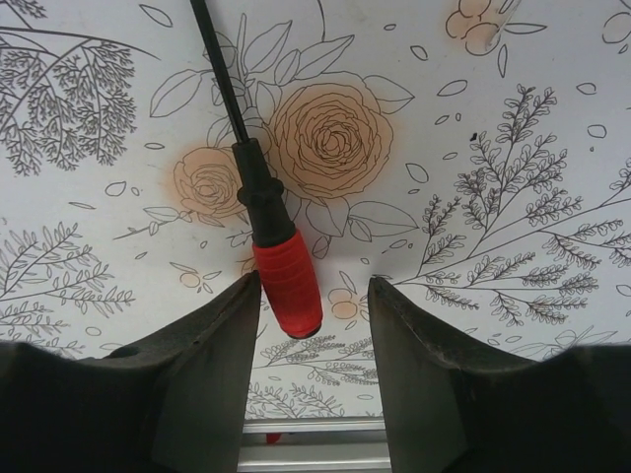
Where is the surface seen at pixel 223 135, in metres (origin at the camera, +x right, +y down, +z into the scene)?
(-0.030, -0.031, 0.121)

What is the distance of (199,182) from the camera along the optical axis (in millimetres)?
130

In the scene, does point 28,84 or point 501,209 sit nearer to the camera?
point 28,84

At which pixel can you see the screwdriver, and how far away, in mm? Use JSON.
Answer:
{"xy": [287, 283], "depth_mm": 133}

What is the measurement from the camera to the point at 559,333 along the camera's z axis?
0.561ft

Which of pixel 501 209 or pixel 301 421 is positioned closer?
pixel 501 209

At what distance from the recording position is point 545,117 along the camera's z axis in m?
0.119

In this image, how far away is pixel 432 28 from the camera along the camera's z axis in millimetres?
105

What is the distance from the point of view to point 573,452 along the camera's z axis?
0.114 feet

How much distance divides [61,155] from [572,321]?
0.208 meters

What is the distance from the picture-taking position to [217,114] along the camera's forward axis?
118 mm

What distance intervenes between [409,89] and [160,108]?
0.075 metres

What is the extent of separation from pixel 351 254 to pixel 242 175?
51mm

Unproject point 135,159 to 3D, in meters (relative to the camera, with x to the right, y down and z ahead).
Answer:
(-0.059, -0.025, 0.125)

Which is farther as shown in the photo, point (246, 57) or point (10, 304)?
point (10, 304)

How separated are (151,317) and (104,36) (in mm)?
108

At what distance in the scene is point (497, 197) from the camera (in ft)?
0.439

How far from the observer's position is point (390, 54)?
0.109 meters
